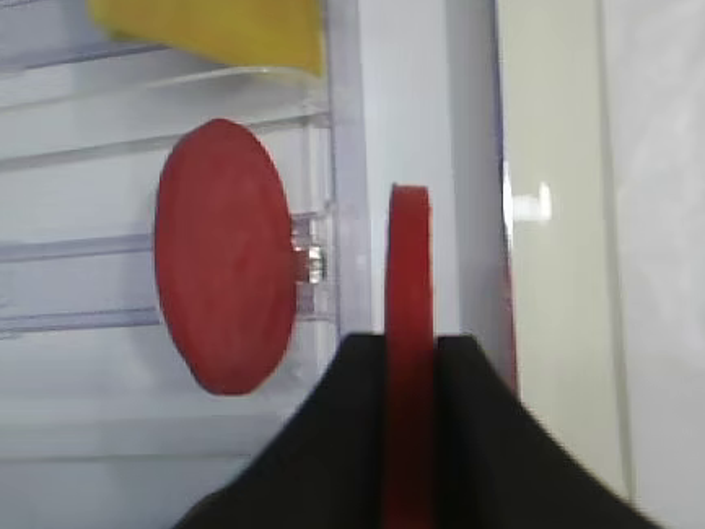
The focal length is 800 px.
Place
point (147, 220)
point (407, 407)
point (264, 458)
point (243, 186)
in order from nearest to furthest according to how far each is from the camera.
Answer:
point (264, 458)
point (407, 407)
point (243, 186)
point (147, 220)

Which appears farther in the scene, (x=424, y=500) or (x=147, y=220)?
(x=147, y=220)

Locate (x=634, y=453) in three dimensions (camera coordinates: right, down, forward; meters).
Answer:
(0.089, 0.059, 0.252)

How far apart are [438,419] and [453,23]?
0.661ft

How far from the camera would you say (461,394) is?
0.097m

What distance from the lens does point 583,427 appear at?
10.12 inches

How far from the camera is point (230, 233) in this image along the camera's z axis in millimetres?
245

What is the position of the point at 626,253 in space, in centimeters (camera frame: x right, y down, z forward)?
(8.8, -0.4, 25.3)

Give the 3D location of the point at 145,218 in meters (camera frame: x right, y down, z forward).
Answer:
(-0.080, -0.018, 0.317)

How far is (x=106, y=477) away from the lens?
0.317 meters

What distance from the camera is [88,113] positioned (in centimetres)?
32.7

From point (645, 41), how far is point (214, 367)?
16.9 cm

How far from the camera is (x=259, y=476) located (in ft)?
0.266

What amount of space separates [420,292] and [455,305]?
0.162 m

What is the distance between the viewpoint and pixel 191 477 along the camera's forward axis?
306mm

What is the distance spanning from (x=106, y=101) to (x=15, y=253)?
72 mm

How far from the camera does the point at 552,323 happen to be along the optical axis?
26.1cm

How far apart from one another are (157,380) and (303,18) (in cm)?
14.5

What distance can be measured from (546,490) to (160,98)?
27.2 cm

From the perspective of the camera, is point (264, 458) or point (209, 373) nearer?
point (264, 458)

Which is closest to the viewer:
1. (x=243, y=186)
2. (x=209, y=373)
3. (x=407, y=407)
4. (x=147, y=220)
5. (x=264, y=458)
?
(x=264, y=458)

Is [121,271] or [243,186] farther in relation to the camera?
[121,271]

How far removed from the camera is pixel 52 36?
33.4 cm
